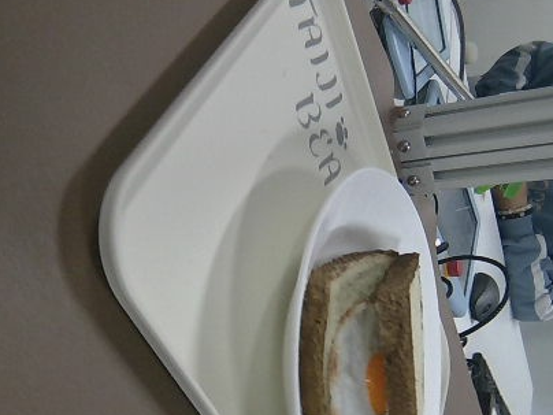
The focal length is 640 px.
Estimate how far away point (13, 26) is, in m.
0.196
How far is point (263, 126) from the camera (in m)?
0.322
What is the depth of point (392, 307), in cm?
33.2
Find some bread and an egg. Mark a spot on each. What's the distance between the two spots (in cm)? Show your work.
Bread: pixel (375, 284), depth ≈ 35.0 cm
Egg: pixel (356, 363), depth ≈ 34.3 cm
Difference in the image plane ≈ 4.4 cm
Depth difference = 35.0 - 34.3 = 0.7 cm
Straight-line distance = sqrt(difference in the image plane^2 + depth difference^2) = sqrt(4.4^2 + 0.7^2) = 4.5 cm
